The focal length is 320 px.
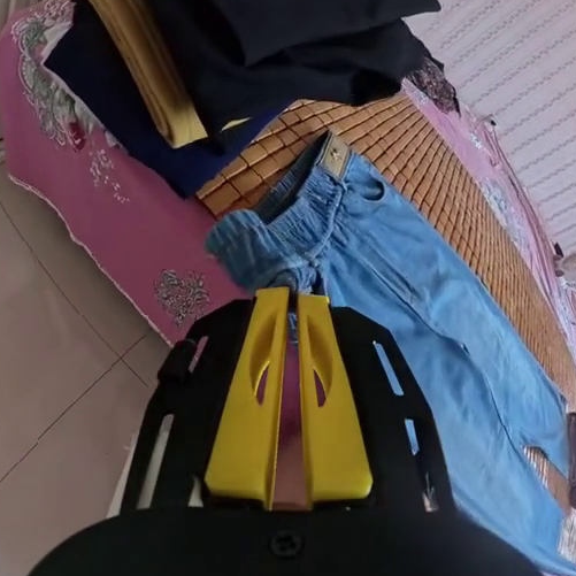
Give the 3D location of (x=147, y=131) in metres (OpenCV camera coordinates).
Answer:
(-0.130, -0.143, 0.262)

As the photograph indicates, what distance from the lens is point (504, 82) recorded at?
5.040ft

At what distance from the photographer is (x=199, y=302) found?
16.51 inches

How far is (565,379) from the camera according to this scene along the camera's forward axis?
0.901m

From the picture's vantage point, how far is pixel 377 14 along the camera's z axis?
0.817 ft

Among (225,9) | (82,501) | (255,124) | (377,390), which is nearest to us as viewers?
(377,390)

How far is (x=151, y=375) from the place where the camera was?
0.734m

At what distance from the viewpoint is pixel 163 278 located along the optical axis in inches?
17.18

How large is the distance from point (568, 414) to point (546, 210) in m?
1.699

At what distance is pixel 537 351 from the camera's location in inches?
30.59

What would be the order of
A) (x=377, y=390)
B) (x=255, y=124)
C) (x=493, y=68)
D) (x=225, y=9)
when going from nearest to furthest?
(x=377, y=390)
(x=225, y=9)
(x=255, y=124)
(x=493, y=68)

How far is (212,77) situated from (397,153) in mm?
552

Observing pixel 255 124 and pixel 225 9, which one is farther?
pixel 255 124

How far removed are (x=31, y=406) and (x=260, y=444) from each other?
2.560 ft

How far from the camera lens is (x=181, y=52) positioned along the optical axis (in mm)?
188

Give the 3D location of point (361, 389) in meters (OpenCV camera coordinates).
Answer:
(0.019, 0.027, 0.081)

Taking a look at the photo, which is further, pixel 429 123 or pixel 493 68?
pixel 493 68

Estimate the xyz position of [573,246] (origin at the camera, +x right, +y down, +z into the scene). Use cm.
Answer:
(214.6, -31.5, 184.8)

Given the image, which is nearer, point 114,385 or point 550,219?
point 114,385

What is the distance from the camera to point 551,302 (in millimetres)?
1078

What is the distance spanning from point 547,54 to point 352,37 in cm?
219.7

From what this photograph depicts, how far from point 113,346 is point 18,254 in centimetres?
34.2

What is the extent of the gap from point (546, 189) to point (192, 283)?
8.095ft
